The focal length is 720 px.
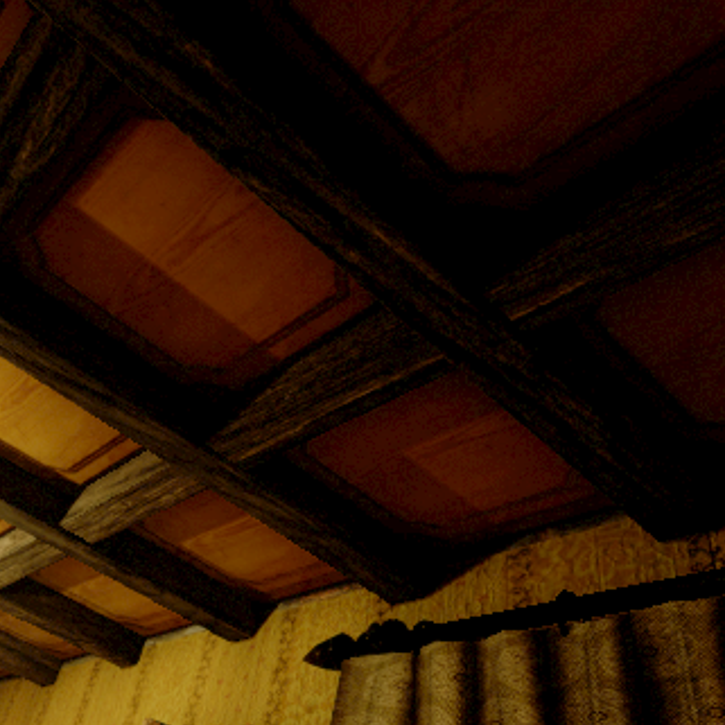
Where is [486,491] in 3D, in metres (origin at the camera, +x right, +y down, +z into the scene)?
(0.32, 0.35, 2.02)

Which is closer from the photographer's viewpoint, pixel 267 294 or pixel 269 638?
pixel 267 294

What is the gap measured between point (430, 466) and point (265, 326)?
0.63m

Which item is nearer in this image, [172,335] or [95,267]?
[95,267]

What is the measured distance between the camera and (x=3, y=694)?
160 inches

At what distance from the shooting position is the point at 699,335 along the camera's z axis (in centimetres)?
154

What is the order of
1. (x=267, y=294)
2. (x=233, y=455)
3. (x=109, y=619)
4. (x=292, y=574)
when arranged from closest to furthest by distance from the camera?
(x=267, y=294)
(x=233, y=455)
(x=292, y=574)
(x=109, y=619)

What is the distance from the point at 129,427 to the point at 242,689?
1.30 meters

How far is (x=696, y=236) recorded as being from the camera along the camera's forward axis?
1236 millimetres

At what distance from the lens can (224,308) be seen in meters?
1.62

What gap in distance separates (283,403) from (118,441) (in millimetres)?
698

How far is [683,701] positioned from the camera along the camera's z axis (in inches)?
55.6

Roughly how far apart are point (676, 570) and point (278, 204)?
1.27 meters

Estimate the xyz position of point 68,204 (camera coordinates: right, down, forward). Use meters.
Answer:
(-0.62, -0.33, 1.44)

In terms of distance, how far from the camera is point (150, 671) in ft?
10.1

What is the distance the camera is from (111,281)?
1592 mm

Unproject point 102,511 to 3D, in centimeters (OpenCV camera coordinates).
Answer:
(-83, 47, 218)

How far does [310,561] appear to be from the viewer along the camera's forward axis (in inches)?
97.1

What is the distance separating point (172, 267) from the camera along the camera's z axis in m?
1.54

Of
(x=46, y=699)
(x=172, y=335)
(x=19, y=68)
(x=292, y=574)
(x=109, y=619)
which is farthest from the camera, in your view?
(x=46, y=699)

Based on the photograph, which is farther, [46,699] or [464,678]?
[46,699]

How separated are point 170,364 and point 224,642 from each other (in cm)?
153

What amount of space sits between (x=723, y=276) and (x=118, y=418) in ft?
4.42
